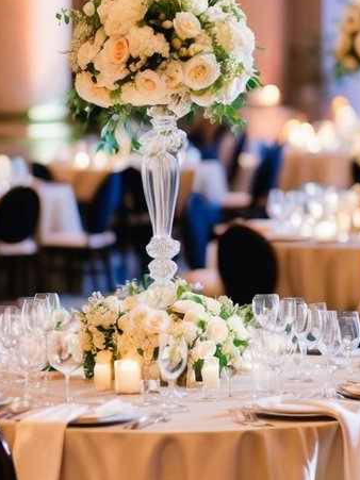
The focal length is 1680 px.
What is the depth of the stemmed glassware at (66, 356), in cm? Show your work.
Endpoints: (62, 320), (68, 401)
Real span ≈ 22.2 cm
Span in the image = √((68 − 62)² + (401 − 320)²) = 81 px
Depth = focal length × real span / span in the image = 1680 × 22.2 / 81 = 460.4 cm
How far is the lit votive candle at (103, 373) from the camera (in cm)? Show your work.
Endpoints: (103, 350), (103, 391)
Real span ≈ 11.0 cm
Span in the image = 391 − 350 = 41 px
Depth = focal length × real span / span in the image = 1680 × 11.0 / 41 = 450.7 cm
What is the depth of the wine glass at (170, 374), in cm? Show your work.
Endpoints: (174, 336), (167, 412)
Real span ≈ 19.9 cm
Span in the image = √((174 − 167)² + (412 − 336)²) = 76 px
Depth = focal length × real span / span in the image = 1680 × 19.9 / 76 = 439.9 cm
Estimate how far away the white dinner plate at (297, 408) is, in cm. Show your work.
Endpoints: (250, 409), (333, 411)
Real span ≈ 20.6 cm
Span in the image = √((333 − 250)² + (411 − 409)²) = 83 px
Depth = focal length × real span / span in the image = 1680 × 20.6 / 83 = 417.0 cm
